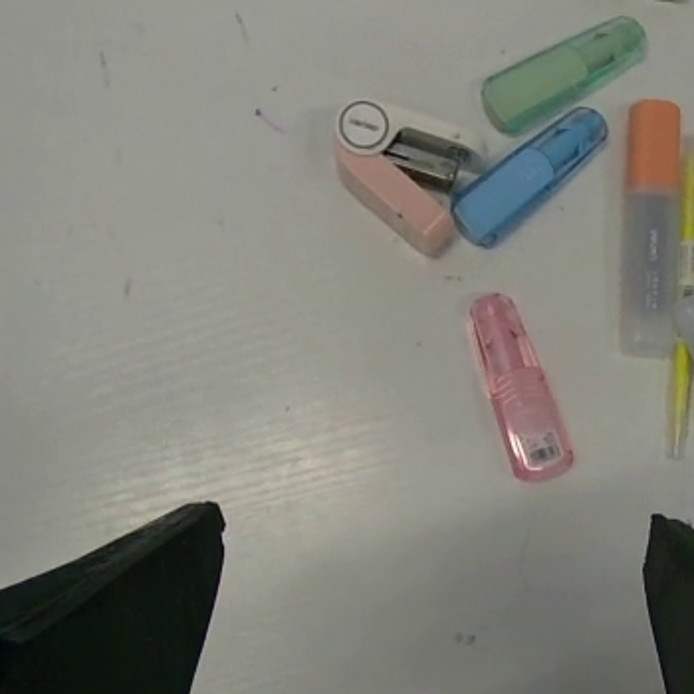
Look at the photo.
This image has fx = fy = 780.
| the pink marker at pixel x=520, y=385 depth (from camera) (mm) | 338 |
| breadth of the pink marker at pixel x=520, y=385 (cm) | 2.6 |
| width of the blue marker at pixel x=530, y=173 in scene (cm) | 2.5 |
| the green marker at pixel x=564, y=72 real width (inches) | 1.0 |
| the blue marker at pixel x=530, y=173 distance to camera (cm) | 34.7 |
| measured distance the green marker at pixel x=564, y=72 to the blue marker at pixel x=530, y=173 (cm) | 5.2 |
